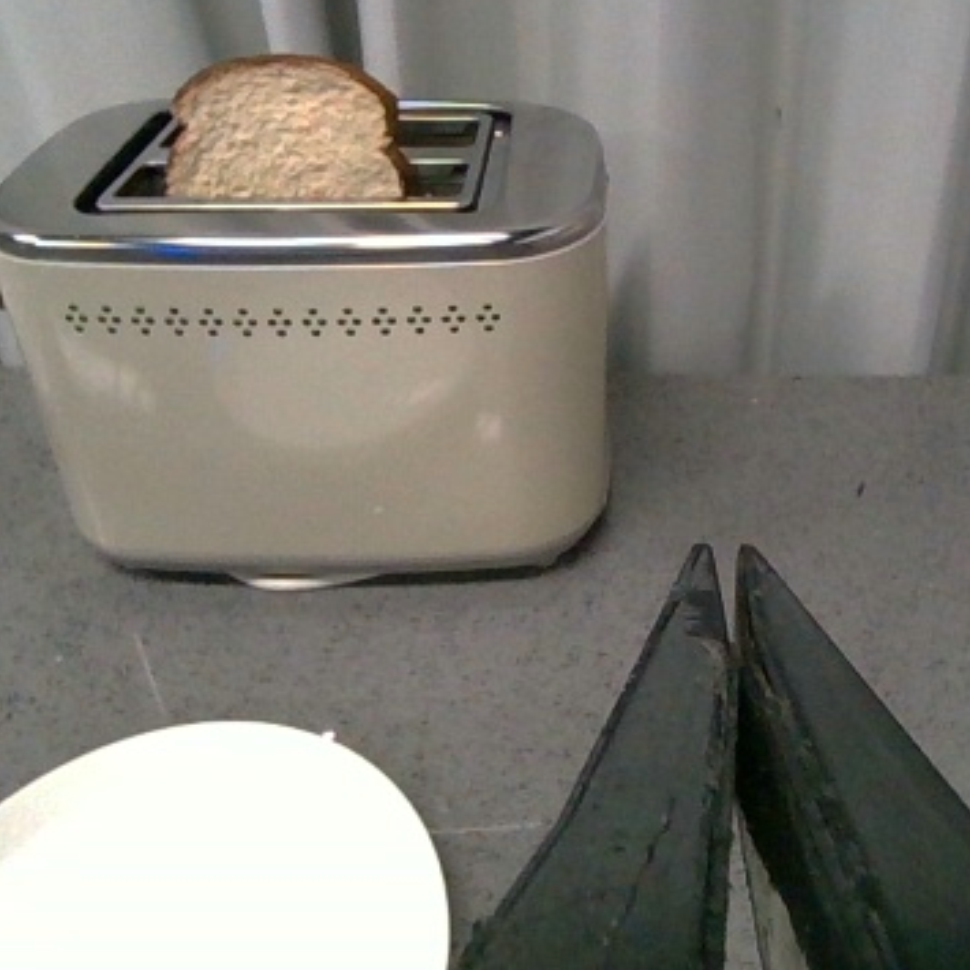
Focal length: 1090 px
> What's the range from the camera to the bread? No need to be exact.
~44 centimetres
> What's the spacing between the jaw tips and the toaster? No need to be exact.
~36 centimetres
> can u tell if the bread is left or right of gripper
left
